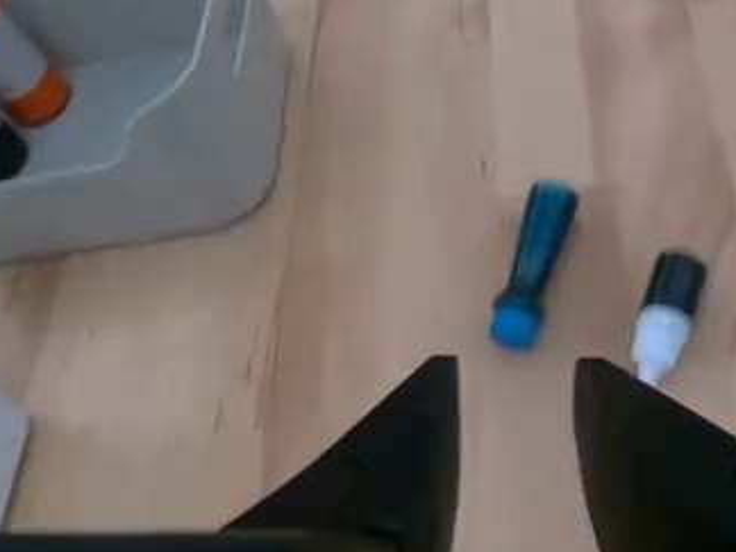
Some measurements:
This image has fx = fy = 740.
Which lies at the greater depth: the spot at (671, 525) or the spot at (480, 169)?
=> The farther one is the spot at (480, 169).
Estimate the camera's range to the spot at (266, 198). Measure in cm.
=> It's roughly 34.2 cm from the lens.
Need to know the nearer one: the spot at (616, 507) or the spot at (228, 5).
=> I'd say the spot at (616, 507).
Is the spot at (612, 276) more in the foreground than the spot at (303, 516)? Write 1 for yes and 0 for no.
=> 0
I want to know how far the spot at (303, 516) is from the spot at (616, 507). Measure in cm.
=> Around 4.1 cm.
